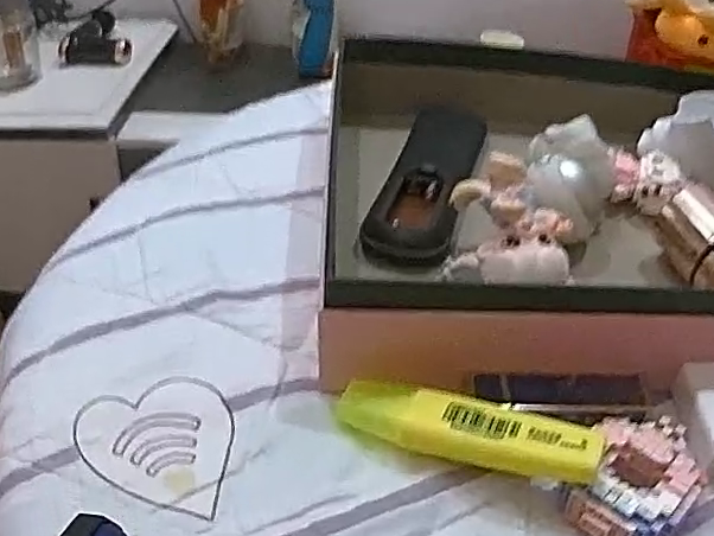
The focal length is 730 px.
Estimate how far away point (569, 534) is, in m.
0.26
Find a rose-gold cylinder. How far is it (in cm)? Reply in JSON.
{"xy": [706, 238], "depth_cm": 34.7}
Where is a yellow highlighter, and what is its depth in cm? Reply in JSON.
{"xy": [469, 431], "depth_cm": 26.9}
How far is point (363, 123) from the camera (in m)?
0.46
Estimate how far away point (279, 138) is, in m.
0.44
